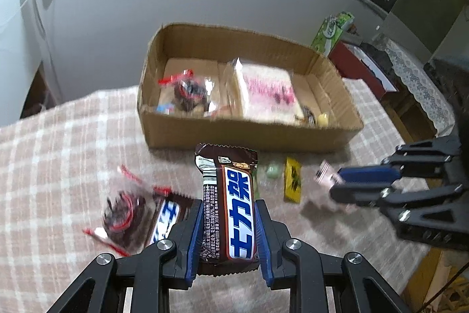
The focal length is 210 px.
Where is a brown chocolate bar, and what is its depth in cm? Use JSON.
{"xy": [226, 168], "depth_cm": 12.1}
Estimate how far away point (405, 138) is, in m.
0.819
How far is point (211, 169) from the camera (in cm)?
11.8
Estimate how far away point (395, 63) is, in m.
0.815
